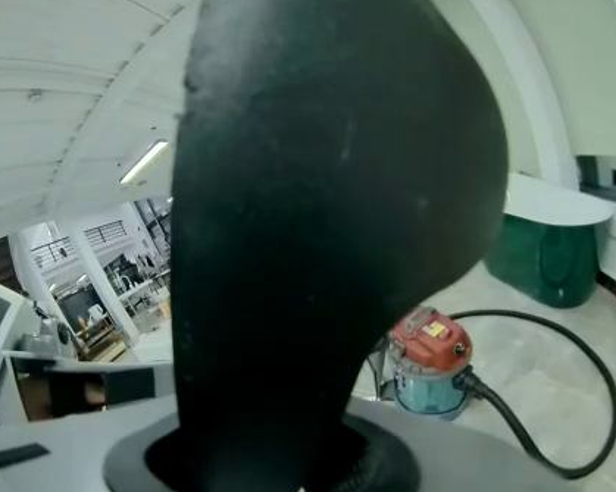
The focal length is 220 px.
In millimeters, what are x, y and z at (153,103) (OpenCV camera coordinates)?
(-1816, -1863, 2148)

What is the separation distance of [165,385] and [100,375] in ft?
0.131

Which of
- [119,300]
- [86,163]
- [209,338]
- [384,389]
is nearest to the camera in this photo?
[209,338]

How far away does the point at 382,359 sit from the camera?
2.711ft

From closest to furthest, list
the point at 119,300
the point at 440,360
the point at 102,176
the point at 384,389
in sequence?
the point at 440,360, the point at 384,389, the point at 102,176, the point at 119,300

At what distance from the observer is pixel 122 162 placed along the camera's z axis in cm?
278.7

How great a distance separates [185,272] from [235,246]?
0.016 m

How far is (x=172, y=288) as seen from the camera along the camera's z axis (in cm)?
5.3

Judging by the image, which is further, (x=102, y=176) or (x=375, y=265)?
(x=102, y=176)

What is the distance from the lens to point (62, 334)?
9.7 centimetres

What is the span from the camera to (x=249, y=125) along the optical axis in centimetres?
6.0

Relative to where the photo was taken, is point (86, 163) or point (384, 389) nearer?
point (384, 389)

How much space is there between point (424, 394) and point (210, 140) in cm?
98.7

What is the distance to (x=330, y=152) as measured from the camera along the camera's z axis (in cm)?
6.2

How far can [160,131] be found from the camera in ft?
9.160

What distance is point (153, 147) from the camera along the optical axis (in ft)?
8.554

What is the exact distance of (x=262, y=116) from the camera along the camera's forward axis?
0.199 ft

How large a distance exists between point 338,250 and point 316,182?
0.020 metres

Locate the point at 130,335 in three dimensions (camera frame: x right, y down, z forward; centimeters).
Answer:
(-305.0, 151.5, 287.5)

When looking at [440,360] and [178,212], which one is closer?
[178,212]

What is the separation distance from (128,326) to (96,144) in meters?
3.028

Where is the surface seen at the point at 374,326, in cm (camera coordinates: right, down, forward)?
(2.0, 2.3, 6.3)

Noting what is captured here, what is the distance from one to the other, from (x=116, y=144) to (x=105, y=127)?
49.7 centimetres
